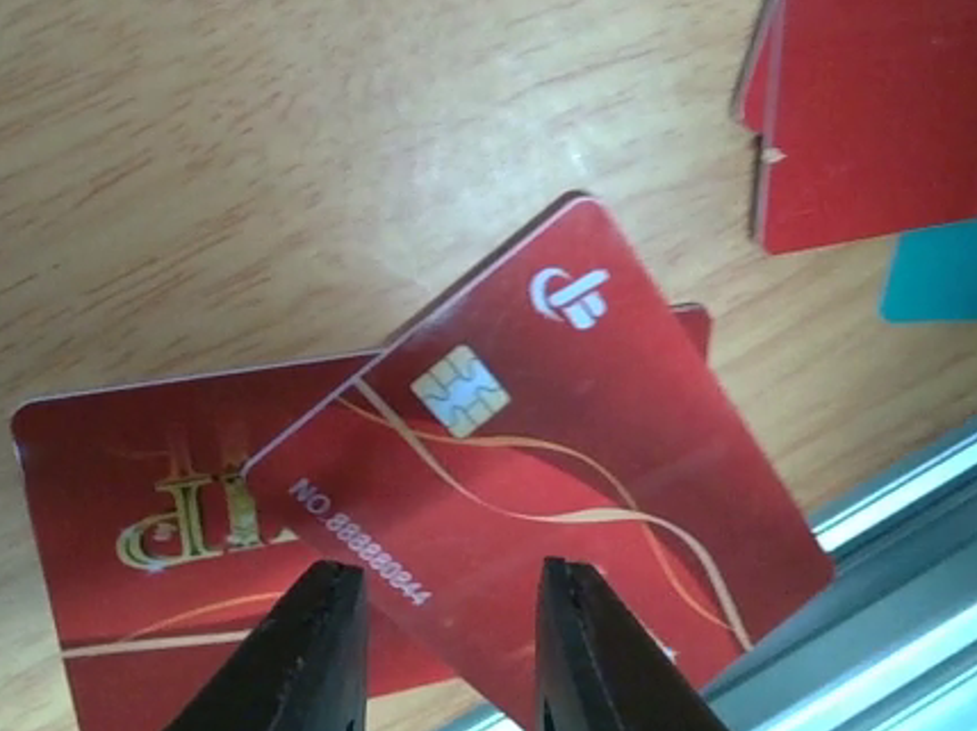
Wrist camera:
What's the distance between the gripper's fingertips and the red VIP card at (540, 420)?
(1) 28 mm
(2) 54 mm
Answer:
1
